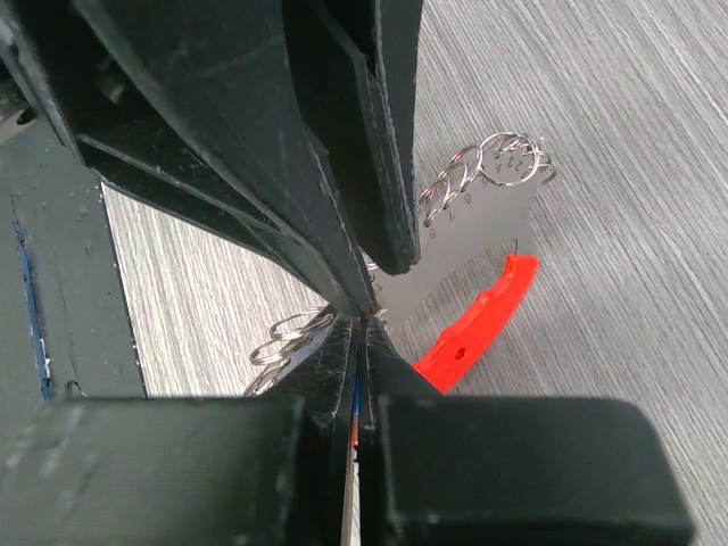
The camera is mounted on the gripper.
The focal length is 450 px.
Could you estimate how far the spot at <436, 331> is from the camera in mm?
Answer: 220
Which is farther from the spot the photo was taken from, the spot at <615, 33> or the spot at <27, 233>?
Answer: spot at <27, 233>
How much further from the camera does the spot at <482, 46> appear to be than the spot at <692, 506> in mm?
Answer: 61
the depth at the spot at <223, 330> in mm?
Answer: 242
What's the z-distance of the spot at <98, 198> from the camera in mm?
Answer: 275
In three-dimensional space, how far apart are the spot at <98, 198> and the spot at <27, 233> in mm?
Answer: 52
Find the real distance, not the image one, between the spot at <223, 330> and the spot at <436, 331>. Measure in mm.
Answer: 114
